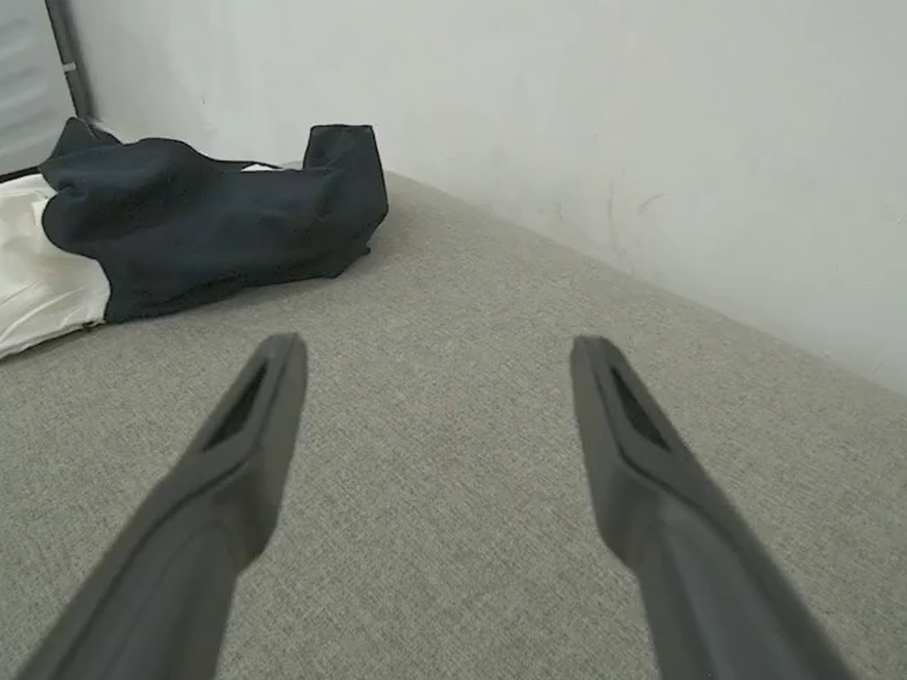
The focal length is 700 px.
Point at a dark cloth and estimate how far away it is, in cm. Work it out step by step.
Pixel: (197, 228)
Edges: (43, 219), (376, 227)
Size in the image = sqrt((376 - 43)**2 + (227 - 219)**2) = 333 px
Real size ~ 19.0 cm
Depth = focal length * real size / size in the image = 700 * 19.0 / 333 = 39.9 cm
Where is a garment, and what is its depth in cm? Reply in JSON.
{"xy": [23, 294], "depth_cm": 37.9}
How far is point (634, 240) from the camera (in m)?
0.610
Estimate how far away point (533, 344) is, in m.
0.377
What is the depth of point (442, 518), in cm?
27.1
